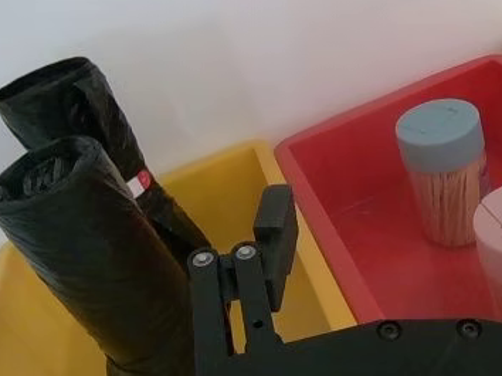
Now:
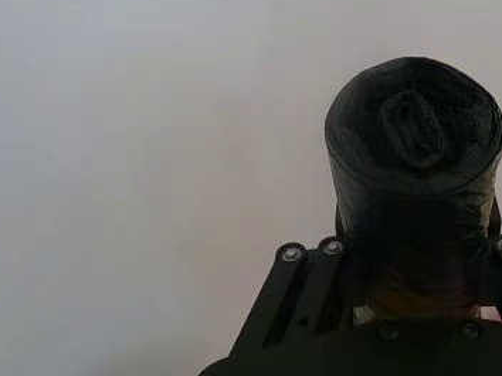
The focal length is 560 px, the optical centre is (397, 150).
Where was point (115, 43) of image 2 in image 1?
out of view
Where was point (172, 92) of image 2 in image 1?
out of view
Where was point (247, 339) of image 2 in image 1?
on the gripper
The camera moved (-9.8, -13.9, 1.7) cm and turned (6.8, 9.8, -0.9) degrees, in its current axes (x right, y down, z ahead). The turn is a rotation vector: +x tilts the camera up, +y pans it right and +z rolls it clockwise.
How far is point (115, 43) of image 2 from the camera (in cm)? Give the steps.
Match in image 1: out of view, so can't triangulate
Depth: about 23.2 cm
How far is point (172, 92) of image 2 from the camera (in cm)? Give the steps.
Match in image 1: out of view, so can't triangulate
Depth: about 25.0 cm
